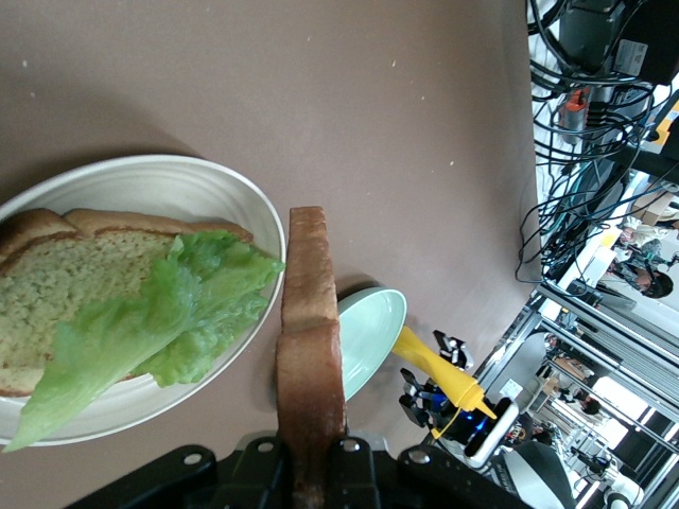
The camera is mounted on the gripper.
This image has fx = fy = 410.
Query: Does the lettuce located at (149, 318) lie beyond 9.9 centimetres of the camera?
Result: yes
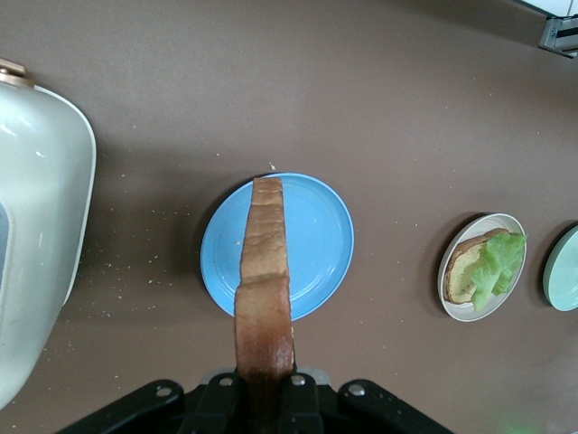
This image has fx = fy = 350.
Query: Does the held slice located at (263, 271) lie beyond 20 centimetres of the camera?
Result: no
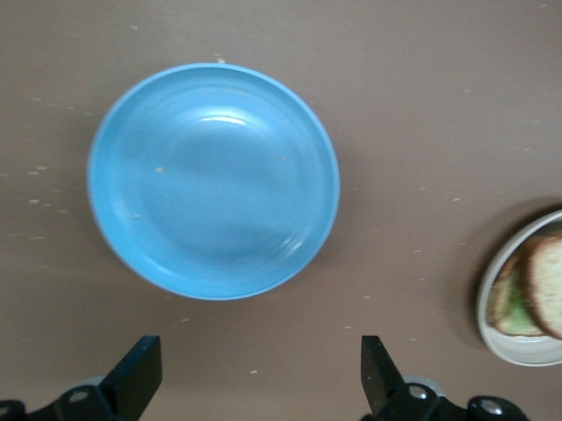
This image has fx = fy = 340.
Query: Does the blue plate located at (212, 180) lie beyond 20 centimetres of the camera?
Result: yes
